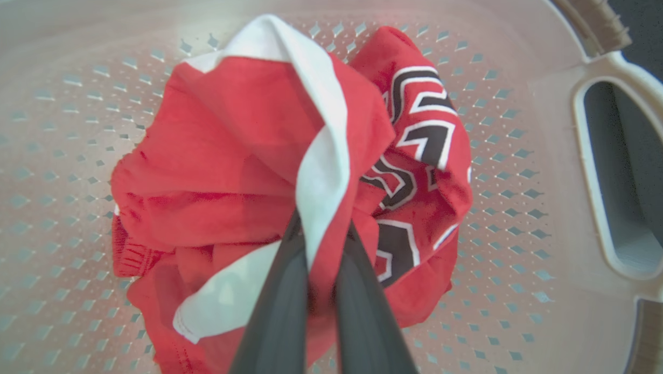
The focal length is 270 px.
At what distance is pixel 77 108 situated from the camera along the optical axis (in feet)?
0.379

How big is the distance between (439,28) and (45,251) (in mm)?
233

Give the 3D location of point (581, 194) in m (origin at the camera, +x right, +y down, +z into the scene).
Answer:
(0.132, 0.004, 0.135)

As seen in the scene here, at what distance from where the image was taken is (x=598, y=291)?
0.131 m

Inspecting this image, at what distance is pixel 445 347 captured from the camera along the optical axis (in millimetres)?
181

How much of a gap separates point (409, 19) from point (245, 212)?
0.414 feet

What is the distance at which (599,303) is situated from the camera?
0.426 ft

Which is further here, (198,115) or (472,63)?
(472,63)

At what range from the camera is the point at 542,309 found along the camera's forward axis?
155mm

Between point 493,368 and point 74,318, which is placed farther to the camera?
point 493,368

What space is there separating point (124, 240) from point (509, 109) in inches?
9.42

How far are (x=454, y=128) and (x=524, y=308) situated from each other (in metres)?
0.138

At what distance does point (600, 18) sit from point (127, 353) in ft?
0.977

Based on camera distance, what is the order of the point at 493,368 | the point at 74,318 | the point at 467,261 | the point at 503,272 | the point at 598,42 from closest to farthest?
the point at 598,42 < the point at 74,318 < the point at 493,368 < the point at 503,272 < the point at 467,261

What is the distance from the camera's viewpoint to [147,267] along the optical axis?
0.153 m

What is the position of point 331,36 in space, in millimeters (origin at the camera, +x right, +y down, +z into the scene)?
(0, -78, 134)

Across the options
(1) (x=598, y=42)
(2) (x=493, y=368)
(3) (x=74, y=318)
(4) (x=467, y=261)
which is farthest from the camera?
(4) (x=467, y=261)

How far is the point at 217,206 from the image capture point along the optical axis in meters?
0.123

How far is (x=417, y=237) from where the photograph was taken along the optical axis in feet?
0.382

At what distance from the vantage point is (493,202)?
0.606 feet

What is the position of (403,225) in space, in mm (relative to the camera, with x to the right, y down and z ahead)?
(33, 17, 120)

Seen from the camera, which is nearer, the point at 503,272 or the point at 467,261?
the point at 503,272

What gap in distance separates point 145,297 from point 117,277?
3.0 cm
